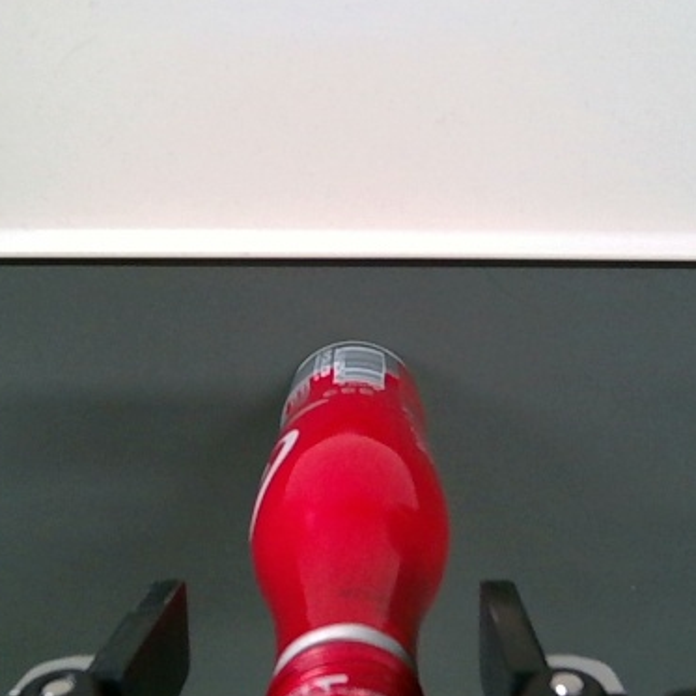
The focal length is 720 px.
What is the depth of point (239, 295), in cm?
27.4
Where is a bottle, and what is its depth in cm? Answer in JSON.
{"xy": [349, 512], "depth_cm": 15.8}
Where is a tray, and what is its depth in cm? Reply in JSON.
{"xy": [387, 86], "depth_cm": 25.6}
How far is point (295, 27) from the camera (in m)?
0.25
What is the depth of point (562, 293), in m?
0.28
